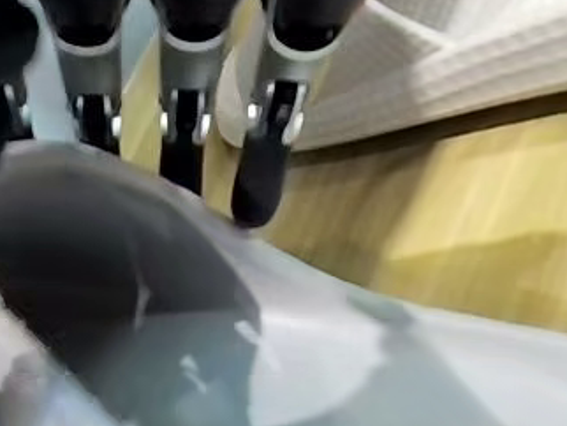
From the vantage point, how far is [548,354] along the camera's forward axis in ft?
0.469

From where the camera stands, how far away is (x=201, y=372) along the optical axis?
0.137 metres

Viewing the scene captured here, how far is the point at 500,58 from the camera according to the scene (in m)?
0.208

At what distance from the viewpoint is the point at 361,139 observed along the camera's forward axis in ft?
0.878

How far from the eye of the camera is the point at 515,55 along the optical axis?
20.4 centimetres

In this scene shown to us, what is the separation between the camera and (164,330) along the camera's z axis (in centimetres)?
14.1

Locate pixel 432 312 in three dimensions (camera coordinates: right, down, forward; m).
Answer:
(0.036, 0.025, 0.149)

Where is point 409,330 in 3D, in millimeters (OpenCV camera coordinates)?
(30, 29, 147)

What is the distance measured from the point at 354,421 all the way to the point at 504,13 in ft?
0.568

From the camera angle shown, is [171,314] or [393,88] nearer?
[171,314]

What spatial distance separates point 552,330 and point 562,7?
9.6 centimetres

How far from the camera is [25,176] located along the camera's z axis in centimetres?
11.7

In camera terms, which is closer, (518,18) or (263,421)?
(263,421)

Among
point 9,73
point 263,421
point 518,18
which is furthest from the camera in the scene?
point 518,18

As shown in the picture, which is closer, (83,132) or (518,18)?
(83,132)

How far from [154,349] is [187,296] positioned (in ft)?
0.054

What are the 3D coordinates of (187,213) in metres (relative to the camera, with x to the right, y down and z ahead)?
(-0.022, 0.000, 0.128)

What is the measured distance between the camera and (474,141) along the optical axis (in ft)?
0.732

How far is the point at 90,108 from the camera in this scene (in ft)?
0.451

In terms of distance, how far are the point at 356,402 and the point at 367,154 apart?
14.4 centimetres

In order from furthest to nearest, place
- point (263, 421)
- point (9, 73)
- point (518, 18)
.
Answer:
point (518, 18) > point (263, 421) > point (9, 73)

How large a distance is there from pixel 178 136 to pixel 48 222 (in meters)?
0.044
